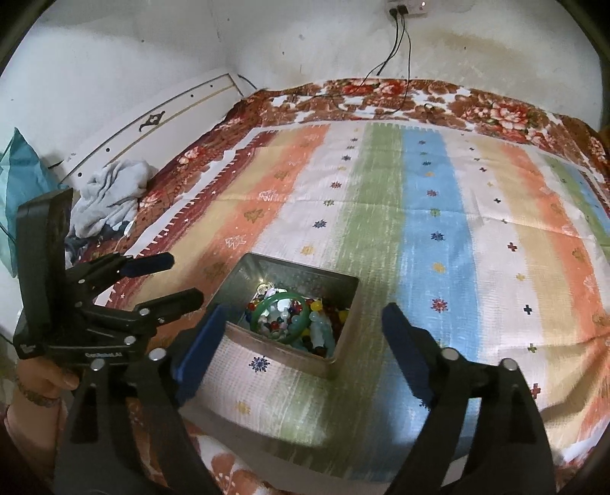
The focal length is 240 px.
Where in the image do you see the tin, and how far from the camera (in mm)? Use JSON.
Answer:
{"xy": [267, 267], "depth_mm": 286}

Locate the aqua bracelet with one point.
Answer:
(320, 328)

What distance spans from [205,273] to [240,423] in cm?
23.5

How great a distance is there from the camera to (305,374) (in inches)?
8.99

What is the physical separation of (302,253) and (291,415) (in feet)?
0.752

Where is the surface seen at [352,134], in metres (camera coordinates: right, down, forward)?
(0.138, -0.328, 0.619)

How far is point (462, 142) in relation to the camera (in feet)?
1.669

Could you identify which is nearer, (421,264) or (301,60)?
(421,264)

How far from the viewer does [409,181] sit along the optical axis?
1.401 feet

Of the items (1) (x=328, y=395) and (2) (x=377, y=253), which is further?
(2) (x=377, y=253)

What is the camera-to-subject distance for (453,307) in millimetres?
241

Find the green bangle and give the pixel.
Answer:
(263, 308)

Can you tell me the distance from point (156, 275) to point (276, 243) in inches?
9.41

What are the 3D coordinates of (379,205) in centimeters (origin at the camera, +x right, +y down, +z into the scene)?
(13.3, -7.3, 39.7)

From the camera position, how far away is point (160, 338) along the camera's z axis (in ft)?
0.910

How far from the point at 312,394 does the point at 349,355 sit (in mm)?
59

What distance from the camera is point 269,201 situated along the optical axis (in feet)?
1.530

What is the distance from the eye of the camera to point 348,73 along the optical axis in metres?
0.898

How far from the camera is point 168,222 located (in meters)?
0.487

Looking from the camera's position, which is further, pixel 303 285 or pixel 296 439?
pixel 303 285
